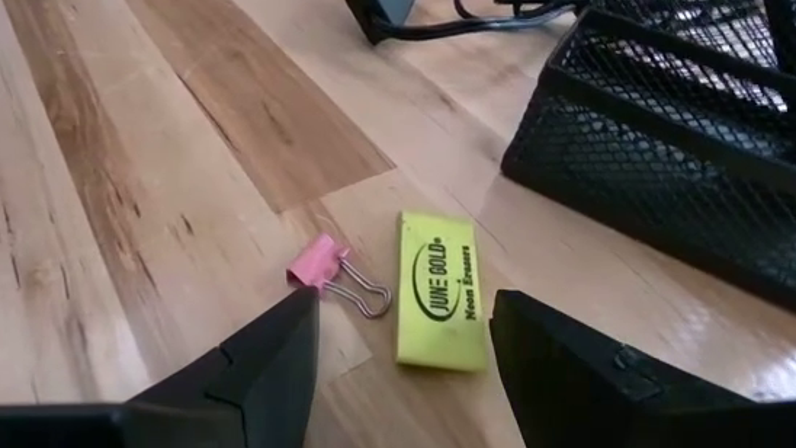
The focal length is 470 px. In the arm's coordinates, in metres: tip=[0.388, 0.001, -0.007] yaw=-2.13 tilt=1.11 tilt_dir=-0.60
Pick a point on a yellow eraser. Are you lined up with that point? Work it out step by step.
Yellow eraser: at (442, 326)
Where the gripper would land if it went straight down: (411, 307)
Error right in the picture ≈ 0.006 m
Error up in the picture ≈ -0.004 m
Picture right, in the arm's axes = (cos(yaw), sin(yaw)) = (cos(-2.13), sin(-2.13)) = (-0.531, -0.848)
Picture up, in the arm's axes = (-sin(yaw), cos(yaw)) = (0.848, -0.531)
Move = error right · picture right + error up · picture up = 0.006 · (-0.531, -0.848) + (-0.004) · (0.848, -0.531) = (-0.007, -0.003) m
New position = tip + move = (0.388, 0.001) + (-0.007, -0.003) = (0.381, -0.002) m
Length of the move = √((-0.007)² + (-0.003)²) = 0.008 m
Lined up (within 0.02 m)? 0.008 < 0.02, so yes
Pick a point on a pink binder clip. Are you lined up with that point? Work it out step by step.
Pink binder clip: at (314, 269)
Where the gripper would land if it went straight down: (411, 307)
Error right in the picture ≈ -0.024 m
Error up in the picture ≈ 0.012 m
Picture right, in the arm's axes = (cos(yaw), sin(yaw)) = (cos(-2.13), sin(-2.13)) = (-0.531, -0.848)
Picture up, in the arm's axes = (-sin(yaw), cos(yaw)) = (0.848, -0.531)
Move = error right · picture right + error up · picture up = -0.024 · (-0.531, -0.848) + 0.012 · (0.848, -0.531) = (0.023, 0.014) m
New position = tip + move = (0.388, 0.001) + (0.023, 0.014) = (0.411, 0.015) m
Length of the move = √(0.023² + 0.014²) = 0.027 m
Lined up (within 0.02 m)? 0.027 ≥ 0.02, so no
